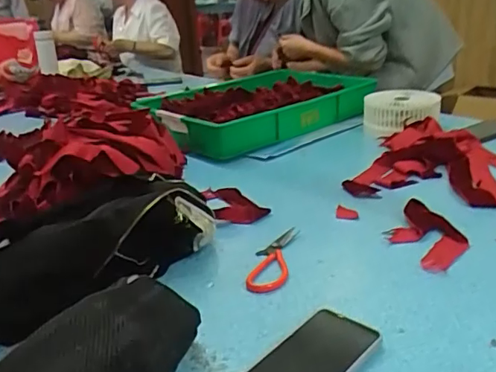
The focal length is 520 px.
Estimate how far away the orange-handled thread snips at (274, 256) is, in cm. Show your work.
Endpoints: (291, 227), (266, 293)
Real size ~ 9.4 cm
Size in the image = sqrt((291 - 266)**2 + (293 - 227)**2) = 71 px
Distance = focal length * real size / size in the image = 520 * 9.4 / 71 = 68.8 cm
